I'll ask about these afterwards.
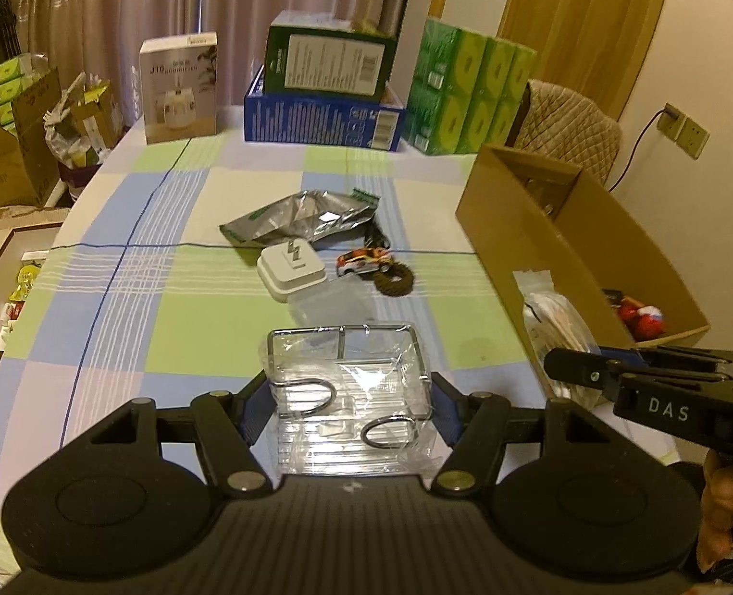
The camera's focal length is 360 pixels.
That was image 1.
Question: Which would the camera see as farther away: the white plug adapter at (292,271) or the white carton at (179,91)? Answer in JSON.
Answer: {"value": "white carton"}

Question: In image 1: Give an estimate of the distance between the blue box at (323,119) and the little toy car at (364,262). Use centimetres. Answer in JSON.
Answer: {"value_cm": 32.1}

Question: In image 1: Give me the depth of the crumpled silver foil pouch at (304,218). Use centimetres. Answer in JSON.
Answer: {"value_cm": 41.3}

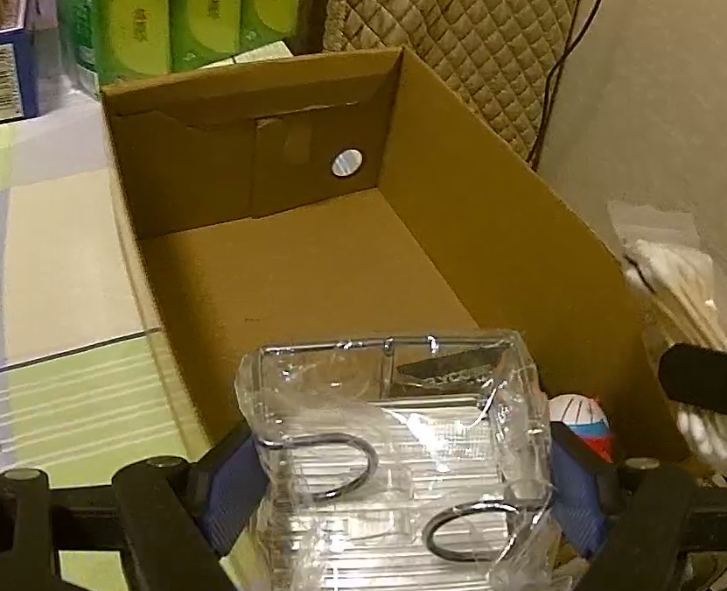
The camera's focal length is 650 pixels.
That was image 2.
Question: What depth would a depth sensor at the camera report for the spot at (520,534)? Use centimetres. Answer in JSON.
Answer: {"value_cm": 12.6}

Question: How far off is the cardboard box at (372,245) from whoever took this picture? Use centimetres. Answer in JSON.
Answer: {"value_cm": 48.2}

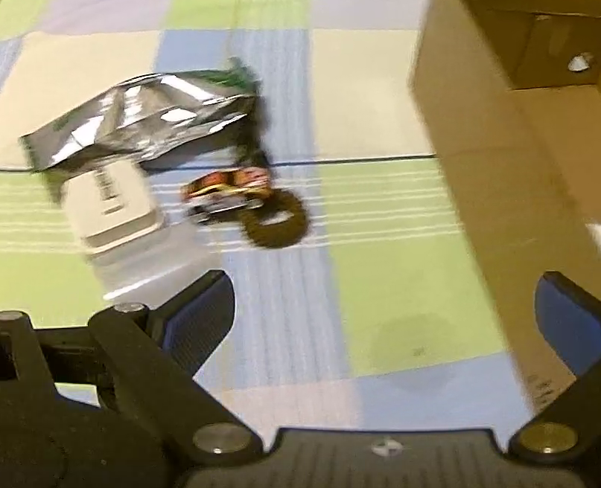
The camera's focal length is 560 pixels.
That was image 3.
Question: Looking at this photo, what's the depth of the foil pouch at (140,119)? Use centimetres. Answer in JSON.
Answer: {"value_cm": 39.8}

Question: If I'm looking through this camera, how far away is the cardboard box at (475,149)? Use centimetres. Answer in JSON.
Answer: {"value_cm": 35.2}

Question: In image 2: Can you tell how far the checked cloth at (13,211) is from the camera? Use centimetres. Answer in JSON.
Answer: {"value_cm": 45.3}

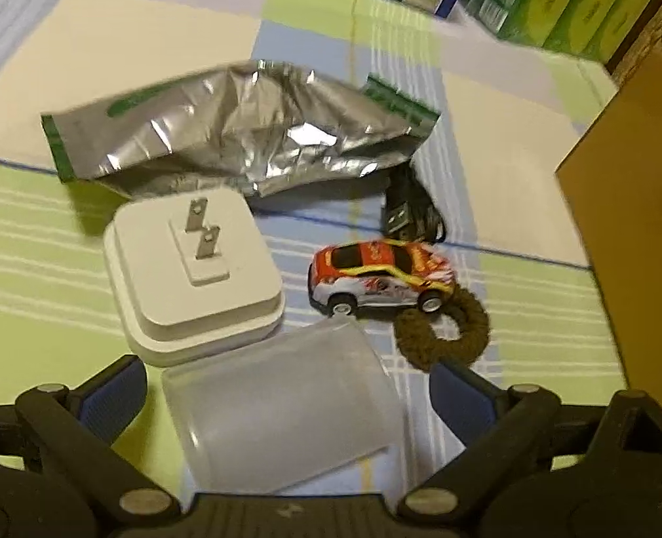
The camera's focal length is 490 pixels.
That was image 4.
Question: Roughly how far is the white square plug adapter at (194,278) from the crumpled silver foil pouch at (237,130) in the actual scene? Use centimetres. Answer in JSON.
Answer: {"value_cm": 7.8}

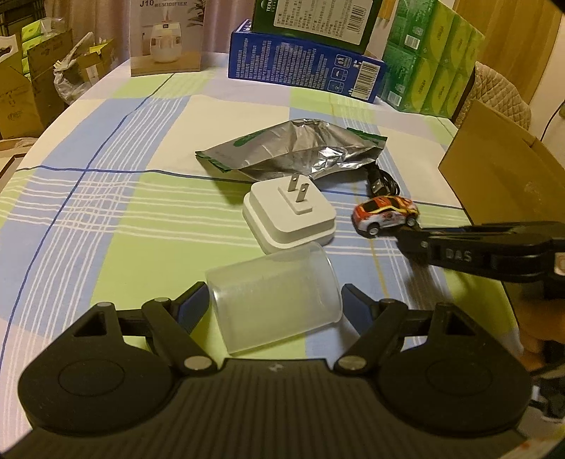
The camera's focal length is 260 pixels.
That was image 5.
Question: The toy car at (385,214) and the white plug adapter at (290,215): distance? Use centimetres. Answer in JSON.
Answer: {"value_cm": 8.5}

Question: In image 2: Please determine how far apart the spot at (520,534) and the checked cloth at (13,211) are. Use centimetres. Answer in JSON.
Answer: {"value_cm": 46.0}

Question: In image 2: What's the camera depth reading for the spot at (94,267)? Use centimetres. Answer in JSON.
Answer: {"value_cm": 43.1}

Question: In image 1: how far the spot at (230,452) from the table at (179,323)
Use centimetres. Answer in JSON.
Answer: {"value_cm": 29.7}

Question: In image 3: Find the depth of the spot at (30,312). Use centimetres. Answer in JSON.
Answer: {"value_cm": 33.9}

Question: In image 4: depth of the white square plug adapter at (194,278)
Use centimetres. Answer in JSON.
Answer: {"value_cm": 16.8}

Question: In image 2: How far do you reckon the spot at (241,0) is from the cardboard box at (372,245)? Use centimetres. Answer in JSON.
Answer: {"value_cm": 30.9}

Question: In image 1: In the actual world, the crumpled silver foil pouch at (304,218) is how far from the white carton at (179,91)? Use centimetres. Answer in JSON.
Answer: {"value_cm": 34.9}

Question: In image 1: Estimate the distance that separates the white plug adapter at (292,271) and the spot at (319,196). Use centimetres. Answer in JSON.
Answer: {"value_cm": 11.5}

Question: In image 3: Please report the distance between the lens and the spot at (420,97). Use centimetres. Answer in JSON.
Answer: {"value_cm": 45.0}

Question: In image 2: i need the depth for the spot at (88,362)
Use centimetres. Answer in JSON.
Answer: {"value_cm": 38.2}

